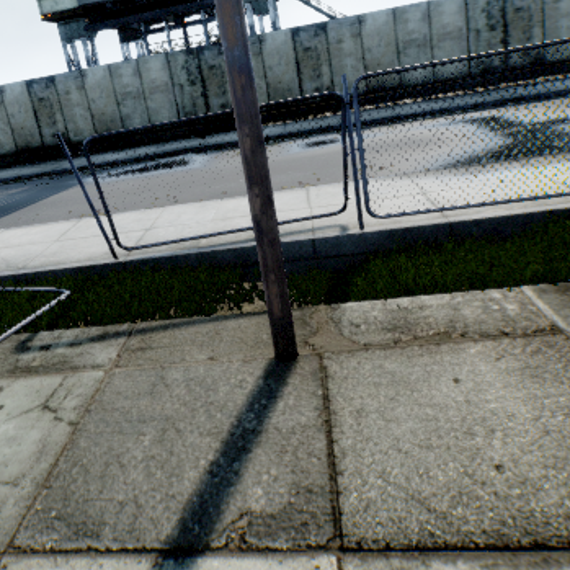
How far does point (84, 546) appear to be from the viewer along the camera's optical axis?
3355 millimetres

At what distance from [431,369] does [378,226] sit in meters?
3.57

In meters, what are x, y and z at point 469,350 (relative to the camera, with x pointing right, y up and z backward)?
(1.50, -0.50, -4.79)

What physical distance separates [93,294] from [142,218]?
3464 mm

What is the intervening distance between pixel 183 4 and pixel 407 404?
2342cm

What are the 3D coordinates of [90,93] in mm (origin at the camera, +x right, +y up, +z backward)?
(-7913, 7759, -19481)

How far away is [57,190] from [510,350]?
14091 mm

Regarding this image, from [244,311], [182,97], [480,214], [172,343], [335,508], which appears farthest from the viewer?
[182,97]

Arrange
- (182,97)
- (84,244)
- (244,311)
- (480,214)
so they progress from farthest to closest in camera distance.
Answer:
(182,97) > (84,244) > (480,214) > (244,311)

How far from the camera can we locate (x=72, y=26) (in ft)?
74.6

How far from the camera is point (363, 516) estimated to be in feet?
11.1

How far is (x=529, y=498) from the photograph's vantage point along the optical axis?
3424 millimetres

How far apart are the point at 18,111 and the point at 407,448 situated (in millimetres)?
21571

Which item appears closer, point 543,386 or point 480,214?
point 543,386

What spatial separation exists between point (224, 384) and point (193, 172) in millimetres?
10831

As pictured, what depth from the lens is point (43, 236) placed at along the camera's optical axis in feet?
32.4

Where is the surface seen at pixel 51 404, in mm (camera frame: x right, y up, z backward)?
(-2134, -1063, -4712)

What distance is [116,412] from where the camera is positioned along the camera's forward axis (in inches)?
177

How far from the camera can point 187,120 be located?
6573mm

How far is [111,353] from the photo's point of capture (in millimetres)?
5398

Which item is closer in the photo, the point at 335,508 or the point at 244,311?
the point at 335,508

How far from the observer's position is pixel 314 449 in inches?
154

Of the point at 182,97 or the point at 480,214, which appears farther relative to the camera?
the point at 182,97
